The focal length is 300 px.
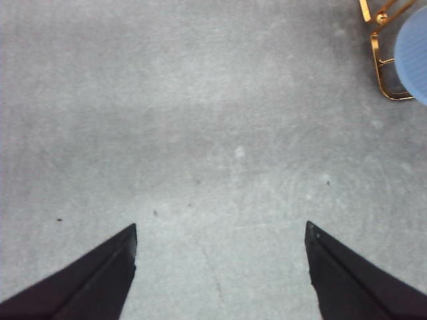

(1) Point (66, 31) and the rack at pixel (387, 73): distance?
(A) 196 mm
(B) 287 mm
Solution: B
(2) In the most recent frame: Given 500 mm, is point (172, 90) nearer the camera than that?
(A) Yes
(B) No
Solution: A
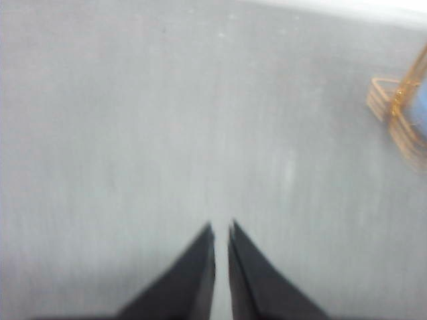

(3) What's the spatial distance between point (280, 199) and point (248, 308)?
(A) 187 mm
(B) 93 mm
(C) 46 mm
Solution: A
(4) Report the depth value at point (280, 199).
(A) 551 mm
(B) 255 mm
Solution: B
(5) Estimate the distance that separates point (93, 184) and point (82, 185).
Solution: 8 mm
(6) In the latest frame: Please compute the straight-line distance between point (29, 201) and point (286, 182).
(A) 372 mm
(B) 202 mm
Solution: B
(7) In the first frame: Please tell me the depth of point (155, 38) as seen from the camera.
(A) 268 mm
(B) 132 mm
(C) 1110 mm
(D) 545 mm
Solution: A
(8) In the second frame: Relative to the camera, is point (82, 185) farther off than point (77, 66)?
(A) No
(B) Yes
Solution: A
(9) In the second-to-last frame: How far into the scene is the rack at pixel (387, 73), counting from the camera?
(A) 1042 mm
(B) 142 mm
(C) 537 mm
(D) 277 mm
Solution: D
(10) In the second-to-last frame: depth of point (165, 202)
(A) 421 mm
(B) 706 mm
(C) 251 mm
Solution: C
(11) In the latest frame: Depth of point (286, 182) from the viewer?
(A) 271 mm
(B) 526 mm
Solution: A
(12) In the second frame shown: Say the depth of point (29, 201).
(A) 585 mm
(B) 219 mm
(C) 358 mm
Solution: B
